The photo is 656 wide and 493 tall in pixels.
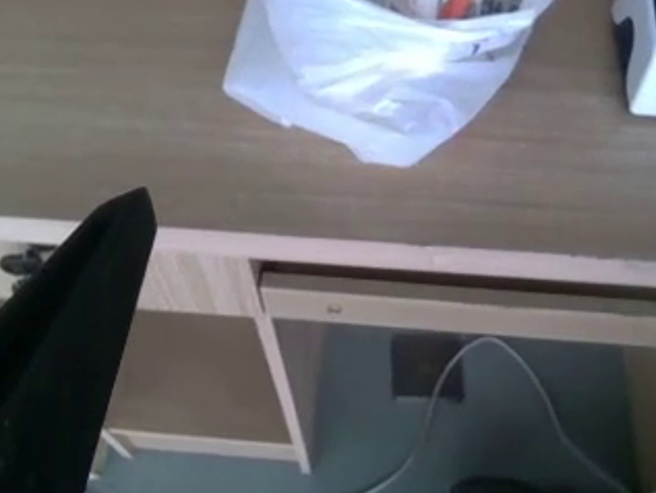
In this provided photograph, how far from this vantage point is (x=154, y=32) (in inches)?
19.82

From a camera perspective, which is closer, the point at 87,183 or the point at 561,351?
the point at 87,183

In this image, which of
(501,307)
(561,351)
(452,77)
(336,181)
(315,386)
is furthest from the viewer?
(561,351)

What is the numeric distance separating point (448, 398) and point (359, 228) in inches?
27.97

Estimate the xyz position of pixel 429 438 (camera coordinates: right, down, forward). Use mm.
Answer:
(146, 283, 1020)

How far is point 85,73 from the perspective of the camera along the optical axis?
0.48 metres

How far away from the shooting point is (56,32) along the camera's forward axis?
0.51 meters

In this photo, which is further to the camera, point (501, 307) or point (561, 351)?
point (561, 351)

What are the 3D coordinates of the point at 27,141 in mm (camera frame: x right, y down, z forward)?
(-194, -67, 448)

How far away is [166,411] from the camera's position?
0.94 m

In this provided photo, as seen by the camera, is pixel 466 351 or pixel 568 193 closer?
pixel 568 193

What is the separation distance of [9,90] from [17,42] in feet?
0.16

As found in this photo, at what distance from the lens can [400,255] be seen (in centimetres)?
40.4

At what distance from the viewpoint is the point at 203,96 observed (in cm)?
46.7

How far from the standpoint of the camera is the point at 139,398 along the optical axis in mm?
951

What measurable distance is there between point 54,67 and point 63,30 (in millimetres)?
39

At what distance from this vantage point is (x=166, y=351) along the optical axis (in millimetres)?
989

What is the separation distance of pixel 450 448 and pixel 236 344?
1.127 feet

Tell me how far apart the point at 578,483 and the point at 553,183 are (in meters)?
0.70

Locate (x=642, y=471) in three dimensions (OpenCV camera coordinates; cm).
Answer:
(43.7, 31.5, 96.0)

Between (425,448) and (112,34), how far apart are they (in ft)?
2.42

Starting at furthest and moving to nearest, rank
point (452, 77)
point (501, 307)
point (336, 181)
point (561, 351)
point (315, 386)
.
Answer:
point (561, 351)
point (315, 386)
point (501, 307)
point (336, 181)
point (452, 77)

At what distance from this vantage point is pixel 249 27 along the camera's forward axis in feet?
1.46
